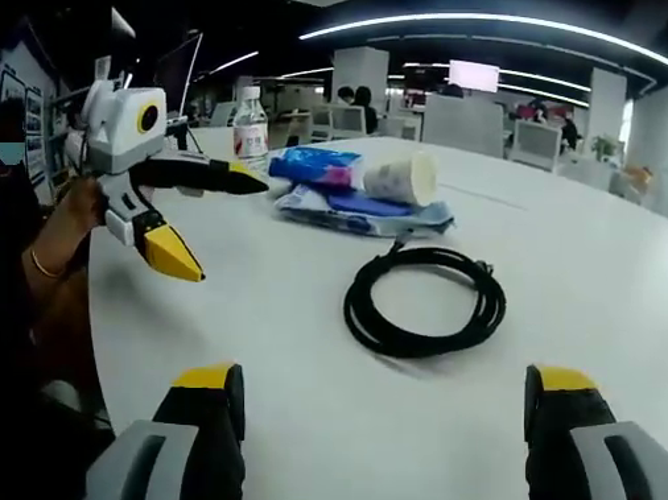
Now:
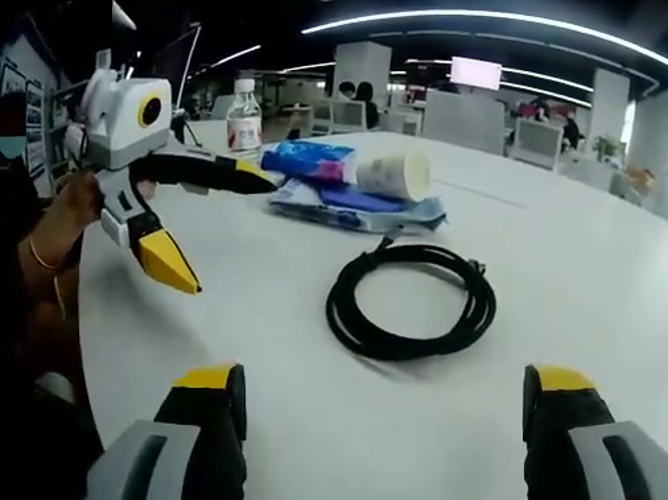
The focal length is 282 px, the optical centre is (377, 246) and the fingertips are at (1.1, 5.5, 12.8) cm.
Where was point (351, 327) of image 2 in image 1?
[369, 327]
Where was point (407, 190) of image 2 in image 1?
[414, 195]
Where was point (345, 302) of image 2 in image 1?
[361, 303]
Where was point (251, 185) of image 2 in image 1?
[244, 185]
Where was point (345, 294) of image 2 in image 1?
[361, 296]
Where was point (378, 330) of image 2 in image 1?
[395, 329]
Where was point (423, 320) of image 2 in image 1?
[436, 319]
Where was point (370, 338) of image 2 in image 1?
[387, 336]
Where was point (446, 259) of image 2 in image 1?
[456, 260]
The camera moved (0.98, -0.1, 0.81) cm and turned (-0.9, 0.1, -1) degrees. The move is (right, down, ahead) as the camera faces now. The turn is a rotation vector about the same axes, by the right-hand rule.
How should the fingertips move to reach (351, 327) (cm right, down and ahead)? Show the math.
Same point in image 1: (369, 327)
Lens distortion: small
Corrected for the turn = (369, 327) rotated by (0.9, -0.1, 1) degrees = (367, 322)
Disparity in x = 367 - 351 = 16 px
Pixels from centre = 367 - 377 = -10 px
Depth = (focal length * move right - pixels from centre * move ahead) / disparity = (282 * 0.98 - (-10) * 0.81) / 16 = (276.36 - (-8.1)) / 16 = 284.46 / 16 = 17.8 cm
Right of the camera: about -1.7 cm
Down from the camera: about 5.3 cm
From the fingertips = (right, down, depth) - fingertips = (-1.7, 5.3, 17.8) - (1.1, 5.5, 12.8) = (-2.8, -0.2, 5.0) cm
Is that point where the fingertips would close? no
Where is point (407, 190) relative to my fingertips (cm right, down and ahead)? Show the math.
Same point in image 1: (414, 195)
Lens distortion: small
Corrected for the turn = (414, 195) rotated by (0.9, -0.1, 1) degrees = (415, 191)
Disparity in x = 415 - 407 = 8 px, too small to triangulate
Depth: about 33.9 cm
Right of the camera: about 3.7 cm
Down from the camera: about -6.9 cm
From the fingertips = (right, down, depth) - fingertips = (3.7, -6.9, 33.9) - (1.1, 5.5, 12.8) = (2.6, -12.4, 21.1) cm
Is that point where the fingertips would close? no
